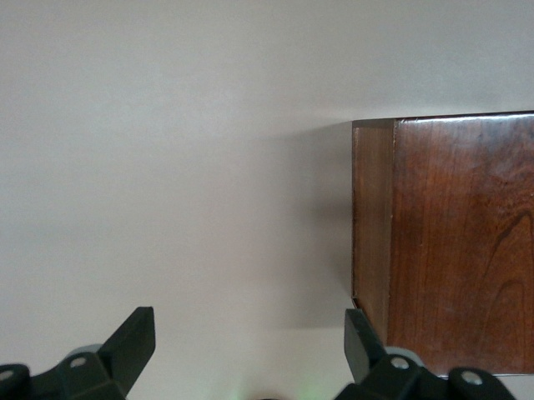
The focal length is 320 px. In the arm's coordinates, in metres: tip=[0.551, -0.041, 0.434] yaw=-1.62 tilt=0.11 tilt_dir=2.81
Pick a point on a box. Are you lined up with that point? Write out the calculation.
Box: pixel (459, 242)
Going straight down, the gripper lands at: (271, 190)
Error right in the image ≈ 0.233 m
Error up in the image ≈ -0.034 m
Image right, in the arm's axes = (cos(yaw), sin(yaw)) = (cos(-1.62), sin(-1.62)) = (-0.049, -0.999)
Image up, in the arm's axes = (-sin(yaw), cos(yaw)) = (0.999, -0.049)
Move = error right * image right + error up * image up = 0.233 * (-0.049, -0.999) + (-0.034) * (0.999, -0.049) = (-0.045, -0.231) m
New position = tip + move = (0.551, -0.041) + (-0.045, -0.231) = (0.506, -0.272) m
Distance to move = sqrt((-0.045)^2 + (-0.231)^2) = 0.235 m
Lined up (within 0.02 m)? 0.235 >= 0.02, so no
